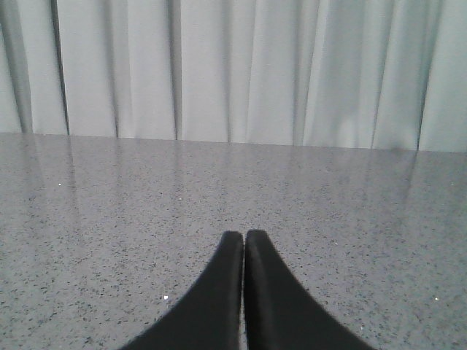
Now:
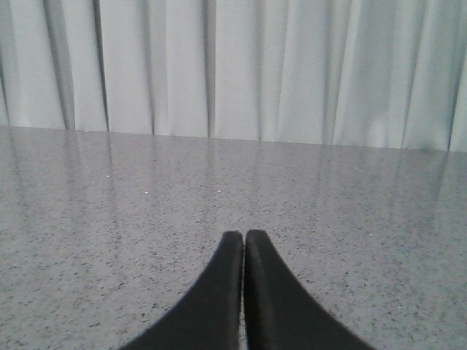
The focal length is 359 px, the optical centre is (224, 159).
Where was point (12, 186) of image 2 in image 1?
out of view
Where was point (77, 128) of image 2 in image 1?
[35, 132]
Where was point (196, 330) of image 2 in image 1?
on the gripper
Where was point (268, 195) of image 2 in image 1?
[232, 202]
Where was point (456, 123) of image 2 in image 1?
[425, 123]
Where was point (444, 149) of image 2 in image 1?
[414, 149]
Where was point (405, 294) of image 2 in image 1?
[368, 312]
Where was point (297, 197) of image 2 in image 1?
[262, 204]
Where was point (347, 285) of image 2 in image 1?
hidden
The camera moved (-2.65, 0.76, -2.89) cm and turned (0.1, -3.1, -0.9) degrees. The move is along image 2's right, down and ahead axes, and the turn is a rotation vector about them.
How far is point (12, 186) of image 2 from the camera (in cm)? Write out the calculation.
Same point in image 1: out of view, so can't triangulate
Estimated depth ≈ 51.9 cm
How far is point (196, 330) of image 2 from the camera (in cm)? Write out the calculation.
Same point in image 1: it moves with the camera, so can't triangulate
Estimated depth ≈ 6.5 cm
